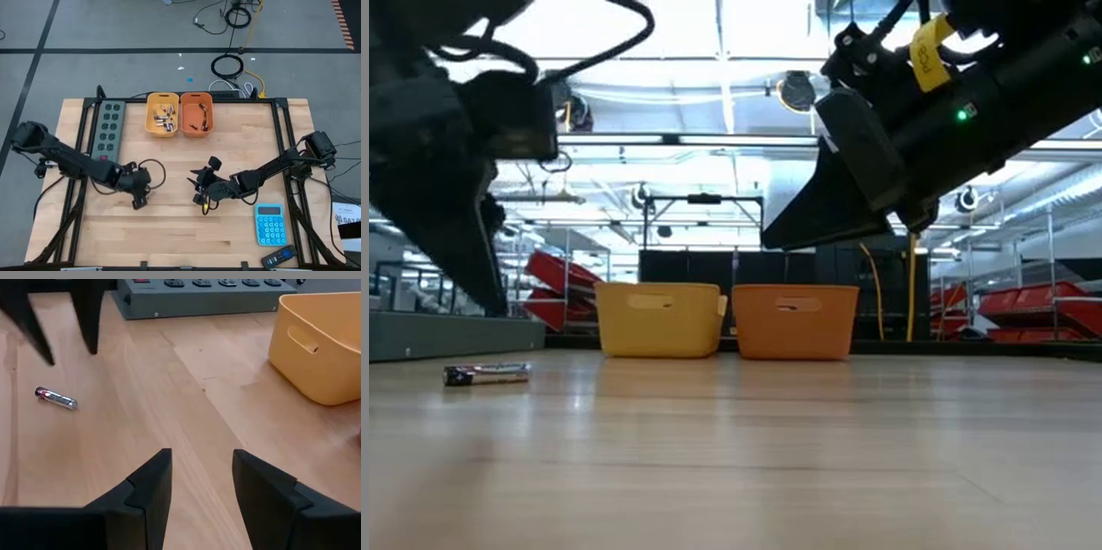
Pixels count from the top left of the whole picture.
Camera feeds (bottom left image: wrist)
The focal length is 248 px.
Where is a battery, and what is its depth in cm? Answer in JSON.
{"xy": [56, 398], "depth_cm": 23.3}
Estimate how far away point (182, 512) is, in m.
0.179
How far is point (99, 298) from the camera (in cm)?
21.5
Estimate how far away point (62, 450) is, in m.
0.203
